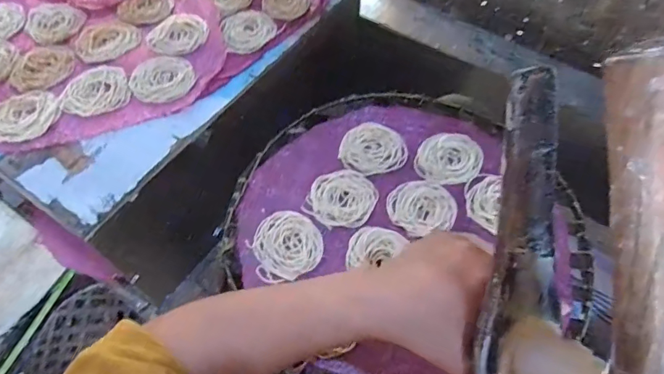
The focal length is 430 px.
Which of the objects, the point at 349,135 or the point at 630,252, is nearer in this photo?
the point at 630,252

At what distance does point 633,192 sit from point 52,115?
561mm

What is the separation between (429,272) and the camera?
0.892 ft

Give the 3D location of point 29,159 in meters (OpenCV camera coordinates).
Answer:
(-0.329, -0.030, 0.469)

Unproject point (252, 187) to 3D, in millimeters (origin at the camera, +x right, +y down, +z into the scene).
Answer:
(-91, 1, 492)

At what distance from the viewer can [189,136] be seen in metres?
0.498

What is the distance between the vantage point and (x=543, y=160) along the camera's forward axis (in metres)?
0.208

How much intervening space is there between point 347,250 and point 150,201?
0.749ft

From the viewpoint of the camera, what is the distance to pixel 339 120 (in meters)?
0.549

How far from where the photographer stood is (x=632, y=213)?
144 millimetres

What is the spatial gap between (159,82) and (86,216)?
18.8 cm

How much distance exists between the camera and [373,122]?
547mm

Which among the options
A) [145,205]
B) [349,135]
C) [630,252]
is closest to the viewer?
[630,252]

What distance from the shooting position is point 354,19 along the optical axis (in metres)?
0.620

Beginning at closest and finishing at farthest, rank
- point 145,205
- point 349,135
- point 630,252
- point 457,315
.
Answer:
point 630,252, point 457,315, point 145,205, point 349,135

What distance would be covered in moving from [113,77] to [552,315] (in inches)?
20.95

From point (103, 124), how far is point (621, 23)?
766mm

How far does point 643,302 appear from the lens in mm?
152

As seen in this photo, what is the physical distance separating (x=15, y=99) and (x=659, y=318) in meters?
0.621

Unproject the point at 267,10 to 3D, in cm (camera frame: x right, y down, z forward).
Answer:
(-9.2, -25.3, 61.7)

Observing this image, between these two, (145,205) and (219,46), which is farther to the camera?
(219,46)

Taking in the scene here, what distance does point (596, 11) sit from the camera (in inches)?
27.22

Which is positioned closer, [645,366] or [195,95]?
[645,366]
